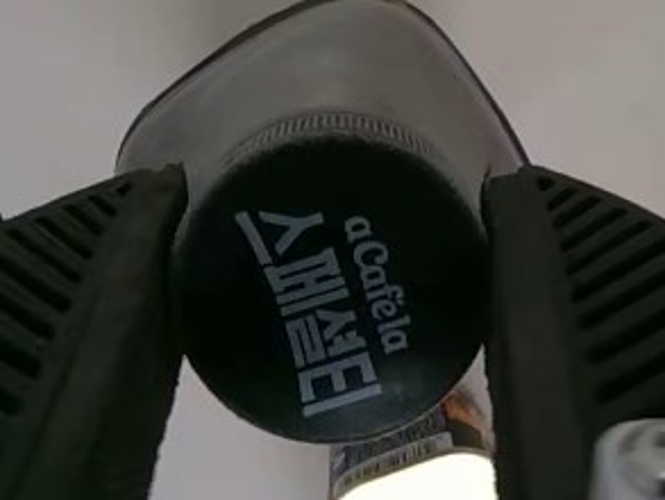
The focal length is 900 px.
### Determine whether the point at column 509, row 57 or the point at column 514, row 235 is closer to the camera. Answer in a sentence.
Out of the point at column 509, row 57 and the point at column 514, row 235, closest to the camera is the point at column 514, row 235.

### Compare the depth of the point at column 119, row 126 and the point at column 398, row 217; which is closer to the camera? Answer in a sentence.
Between the point at column 119, row 126 and the point at column 398, row 217, the one closer to the camera is the point at column 398, row 217.

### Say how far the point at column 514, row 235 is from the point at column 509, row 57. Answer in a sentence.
The point at column 514, row 235 and the point at column 509, row 57 sit about 6.8 in from each other.

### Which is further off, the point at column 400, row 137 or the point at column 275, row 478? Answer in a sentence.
Checking the point at column 400, row 137 against the point at column 275, row 478, the farther from the camera turns out to be the point at column 275, row 478.

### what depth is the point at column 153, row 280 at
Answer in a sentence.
The picture puts the point at column 153, row 280 at a depth of 3.9 in.

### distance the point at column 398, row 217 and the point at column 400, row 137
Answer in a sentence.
A straight line from the point at column 398, row 217 to the point at column 400, row 137 would be 0.3 in long.

